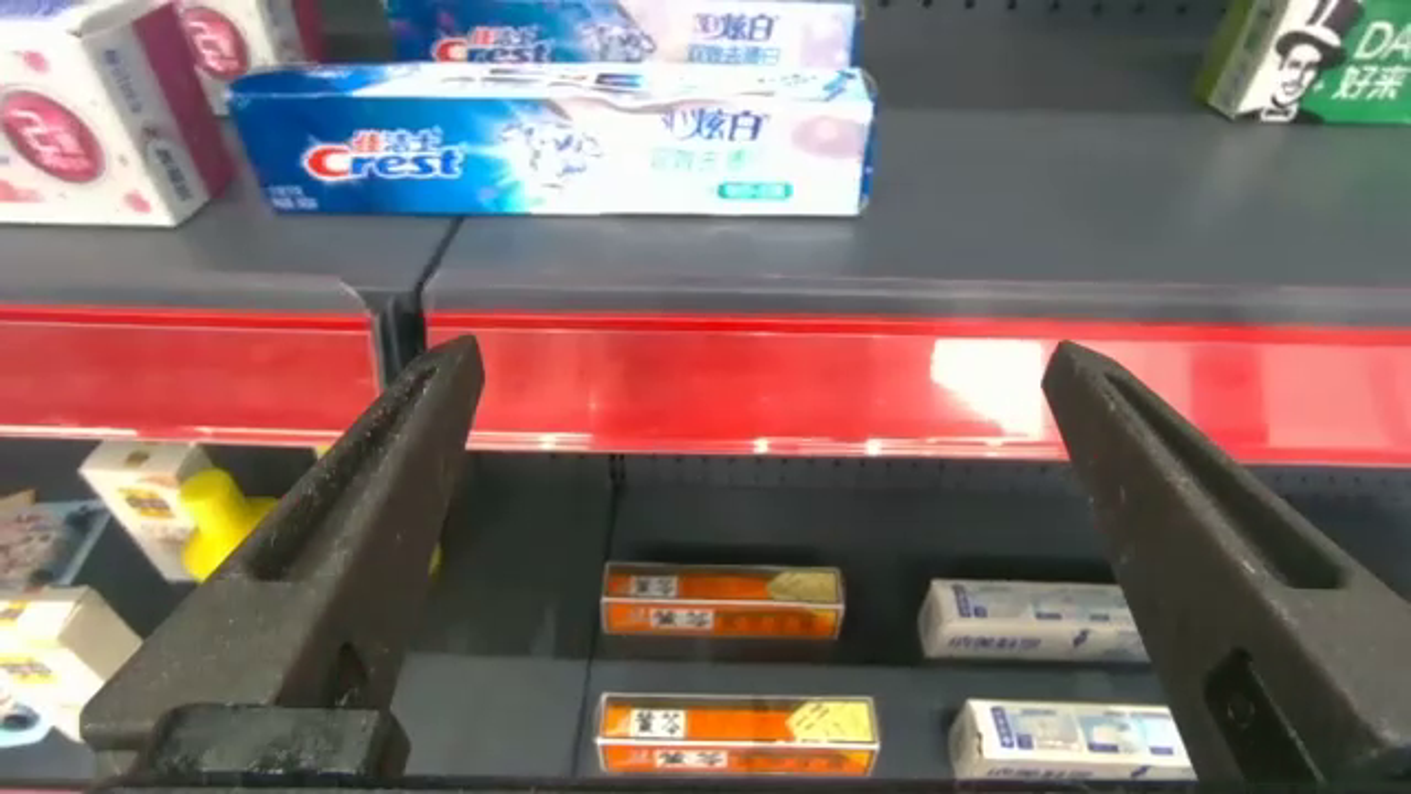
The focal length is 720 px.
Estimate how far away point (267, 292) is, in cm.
18.5
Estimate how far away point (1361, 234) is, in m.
0.245
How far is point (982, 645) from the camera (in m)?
0.512
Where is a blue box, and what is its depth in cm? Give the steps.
Location: (453, 140)
Opposite edges: (243, 137), (869, 141)
Span in the image = √((869 - 243)² + (141 - 137)²) = 626 px
Real span ≈ 17.9 cm
Depth = focal length · real span / span in the image = 720 · 17.9 / 626 = 20.6 cm
